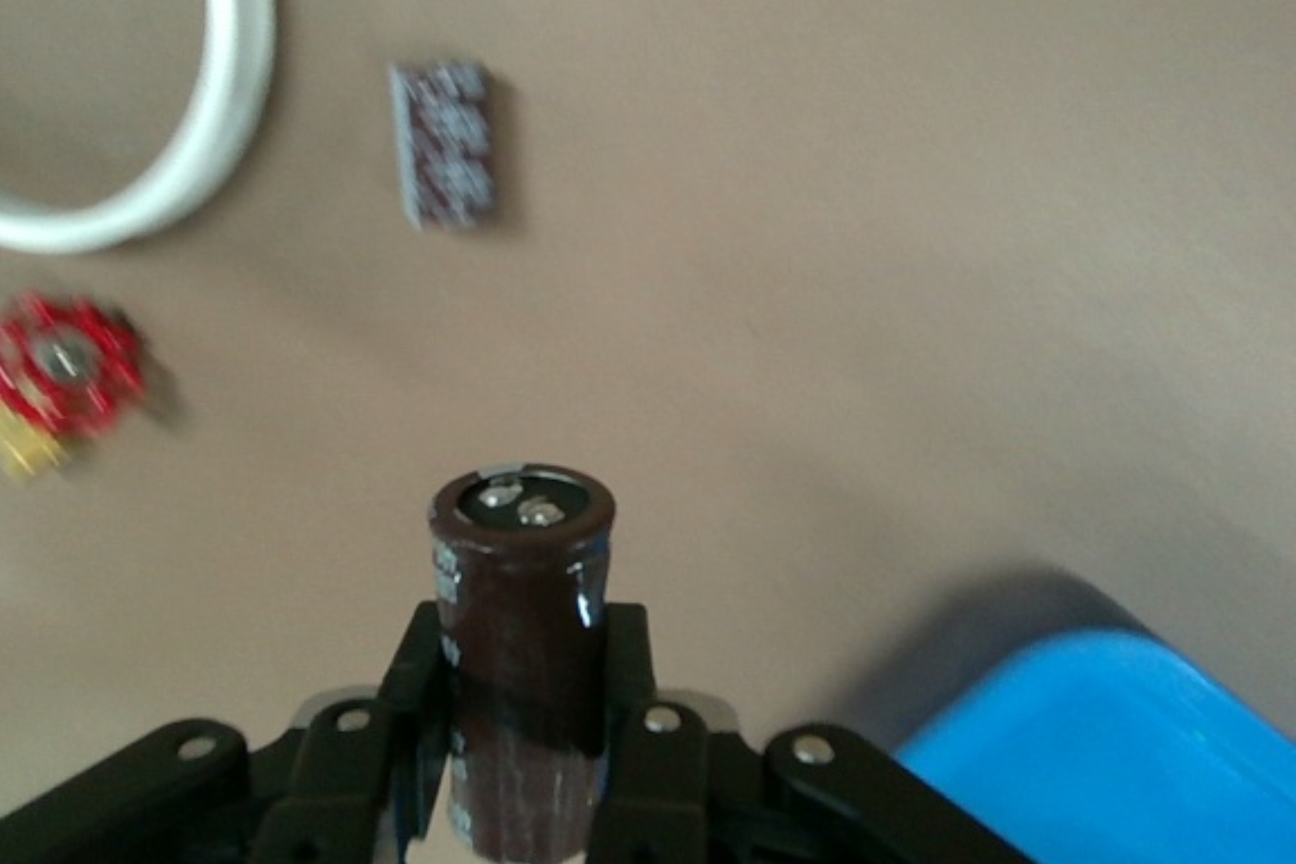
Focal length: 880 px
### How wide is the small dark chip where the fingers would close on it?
about 2.8 cm

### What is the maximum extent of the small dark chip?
about 4.9 cm

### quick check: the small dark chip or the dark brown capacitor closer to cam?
the dark brown capacitor

